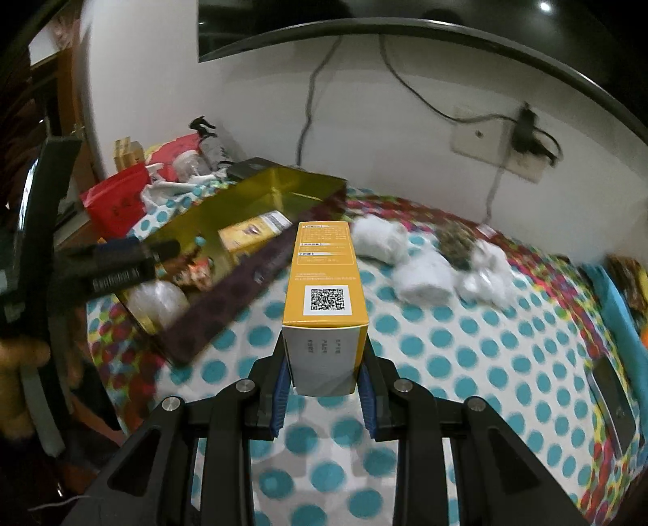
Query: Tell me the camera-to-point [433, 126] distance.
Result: about 33.6 cm
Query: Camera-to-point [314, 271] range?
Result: about 10.4 cm
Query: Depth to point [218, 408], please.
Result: about 6.3 cm
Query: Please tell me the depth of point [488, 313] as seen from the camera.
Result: about 23.6 cm
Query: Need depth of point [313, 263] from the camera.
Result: about 10.9 cm
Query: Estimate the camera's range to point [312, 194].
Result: about 41.6 cm
